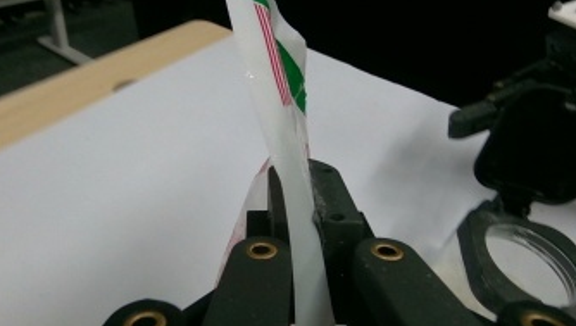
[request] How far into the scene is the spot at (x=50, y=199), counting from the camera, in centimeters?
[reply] 28.6
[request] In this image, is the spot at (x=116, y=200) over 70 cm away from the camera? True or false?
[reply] False
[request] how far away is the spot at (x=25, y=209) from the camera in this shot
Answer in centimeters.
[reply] 27.4
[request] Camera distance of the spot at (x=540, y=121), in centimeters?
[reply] 23.9
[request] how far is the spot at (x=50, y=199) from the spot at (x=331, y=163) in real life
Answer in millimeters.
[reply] 259
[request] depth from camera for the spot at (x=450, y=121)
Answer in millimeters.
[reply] 345
